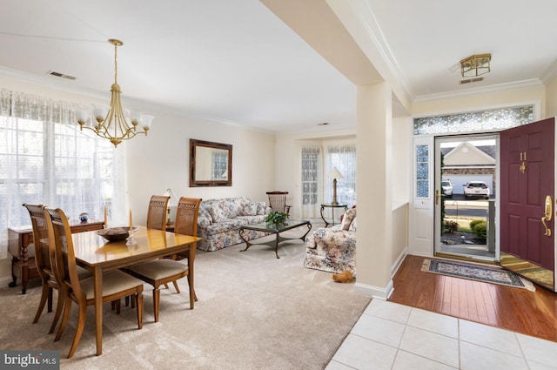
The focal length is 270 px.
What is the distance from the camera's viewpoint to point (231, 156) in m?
6.40

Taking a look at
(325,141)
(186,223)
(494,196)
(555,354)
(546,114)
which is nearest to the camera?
(555,354)

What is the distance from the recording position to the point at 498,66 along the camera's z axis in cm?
329

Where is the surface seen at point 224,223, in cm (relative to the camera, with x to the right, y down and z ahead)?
(-101, 73, 517)

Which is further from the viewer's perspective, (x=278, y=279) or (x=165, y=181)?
(x=165, y=181)

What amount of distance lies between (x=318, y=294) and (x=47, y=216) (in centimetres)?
257

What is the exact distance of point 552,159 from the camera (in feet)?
10.3

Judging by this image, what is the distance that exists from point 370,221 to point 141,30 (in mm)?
2896

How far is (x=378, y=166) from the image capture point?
292 cm

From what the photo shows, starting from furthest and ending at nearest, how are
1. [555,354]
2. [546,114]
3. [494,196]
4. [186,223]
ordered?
1. [494,196]
2. [546,114]
3. [186,223]
4. [555,354]

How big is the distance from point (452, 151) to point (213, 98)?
14.0 ft

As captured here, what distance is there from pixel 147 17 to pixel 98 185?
2809 mm

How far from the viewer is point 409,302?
9.30ft

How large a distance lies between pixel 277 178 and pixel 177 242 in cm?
543

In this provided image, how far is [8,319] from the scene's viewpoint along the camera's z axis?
8.14 feet

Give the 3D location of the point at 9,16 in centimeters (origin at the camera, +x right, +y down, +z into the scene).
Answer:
(-216, -135, 219)

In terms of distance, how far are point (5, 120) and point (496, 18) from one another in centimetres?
519

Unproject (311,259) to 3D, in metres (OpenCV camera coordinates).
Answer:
(0.47, 1.06, 3.89)

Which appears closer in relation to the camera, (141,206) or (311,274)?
(311,274)

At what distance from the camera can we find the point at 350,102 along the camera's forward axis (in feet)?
15.7

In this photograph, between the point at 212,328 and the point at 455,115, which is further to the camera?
the point at 455,115

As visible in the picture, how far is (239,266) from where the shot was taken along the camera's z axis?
155 inches

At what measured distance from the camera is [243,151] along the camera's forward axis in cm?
679
